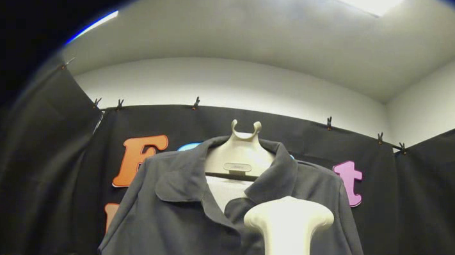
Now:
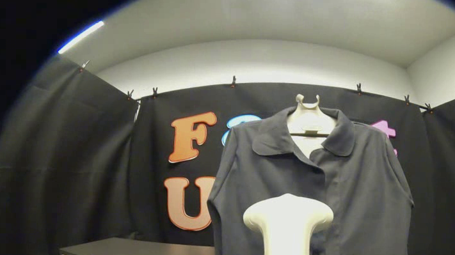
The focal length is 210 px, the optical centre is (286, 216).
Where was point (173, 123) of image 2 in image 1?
[126, 142]
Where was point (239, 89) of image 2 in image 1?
[200, 112]
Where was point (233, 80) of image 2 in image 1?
[196, 101]
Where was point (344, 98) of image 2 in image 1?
[310, 132]
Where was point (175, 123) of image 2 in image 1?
[128, 142]
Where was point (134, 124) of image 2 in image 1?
[91, 137]
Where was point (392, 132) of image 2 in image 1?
[358, 175]
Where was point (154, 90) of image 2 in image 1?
[120, 102]
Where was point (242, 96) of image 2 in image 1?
[201, 120]
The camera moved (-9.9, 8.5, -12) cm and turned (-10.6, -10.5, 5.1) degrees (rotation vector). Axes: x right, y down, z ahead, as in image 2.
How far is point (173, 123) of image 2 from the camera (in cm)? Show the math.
In image 1: (126, 142)
Lens distortion: too large to triangulate
Depth by eye: about 108.5 cm
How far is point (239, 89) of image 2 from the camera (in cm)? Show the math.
In image 1: (200, 112)
Lens distortion: too large to triangulate
Depth by eye: about 111.7 cm
